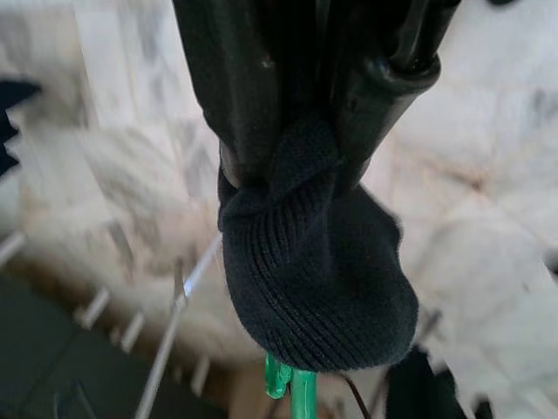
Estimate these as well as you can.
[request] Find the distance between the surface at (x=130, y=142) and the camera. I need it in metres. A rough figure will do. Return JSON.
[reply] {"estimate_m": 1.00}
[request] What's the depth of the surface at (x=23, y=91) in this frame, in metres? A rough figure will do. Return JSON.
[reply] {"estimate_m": 0.89}
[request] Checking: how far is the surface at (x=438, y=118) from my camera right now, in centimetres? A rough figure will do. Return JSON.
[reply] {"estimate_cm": 84}
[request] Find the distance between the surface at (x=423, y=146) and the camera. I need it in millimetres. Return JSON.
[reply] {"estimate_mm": 884}
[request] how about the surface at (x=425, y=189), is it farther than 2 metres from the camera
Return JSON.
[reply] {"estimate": false}
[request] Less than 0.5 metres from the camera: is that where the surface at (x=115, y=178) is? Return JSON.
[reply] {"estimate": false}
